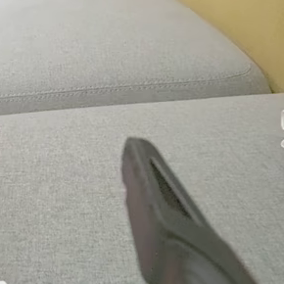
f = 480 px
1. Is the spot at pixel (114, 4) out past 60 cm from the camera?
Yes.
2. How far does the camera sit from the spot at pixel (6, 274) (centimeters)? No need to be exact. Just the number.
27
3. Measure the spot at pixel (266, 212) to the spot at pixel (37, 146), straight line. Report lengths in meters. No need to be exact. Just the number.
0.18
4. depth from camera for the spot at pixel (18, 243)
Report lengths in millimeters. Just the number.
290
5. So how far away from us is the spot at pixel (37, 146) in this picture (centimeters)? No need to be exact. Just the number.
41
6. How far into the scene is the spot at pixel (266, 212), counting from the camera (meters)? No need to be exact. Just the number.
0.33
